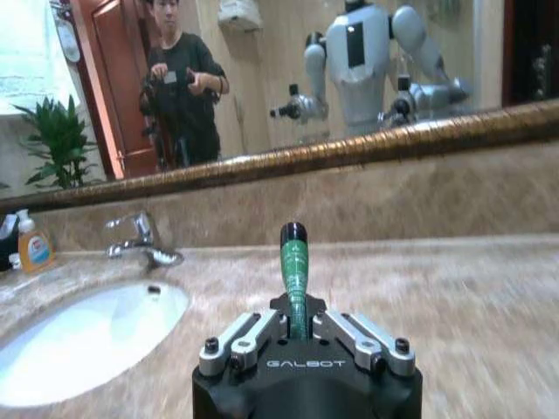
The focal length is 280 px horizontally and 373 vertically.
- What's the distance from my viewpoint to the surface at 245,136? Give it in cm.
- Estimated at 251.6cm.
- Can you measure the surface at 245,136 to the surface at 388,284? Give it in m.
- Approximately 2.181m.
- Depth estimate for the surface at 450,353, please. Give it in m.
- Approximately 0.344m.
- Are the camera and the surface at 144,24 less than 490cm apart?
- yes
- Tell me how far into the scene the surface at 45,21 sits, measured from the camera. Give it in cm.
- I'd say 208.3cm.
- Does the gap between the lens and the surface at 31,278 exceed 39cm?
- yes
